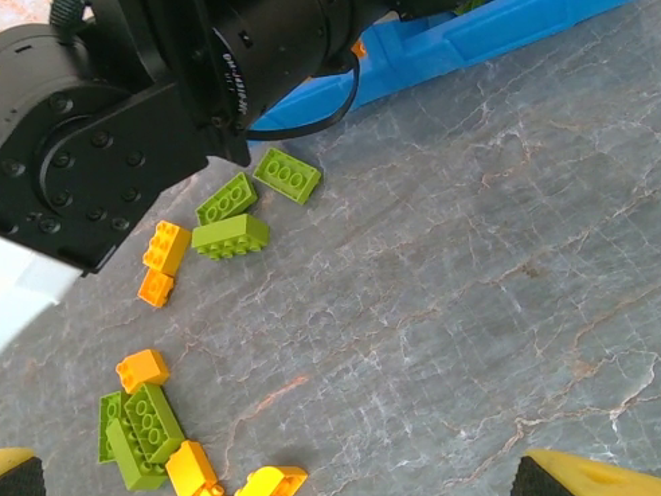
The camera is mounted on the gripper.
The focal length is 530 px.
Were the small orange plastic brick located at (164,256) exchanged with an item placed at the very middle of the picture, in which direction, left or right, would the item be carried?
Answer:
left
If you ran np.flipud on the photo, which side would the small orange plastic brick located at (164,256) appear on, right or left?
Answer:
left
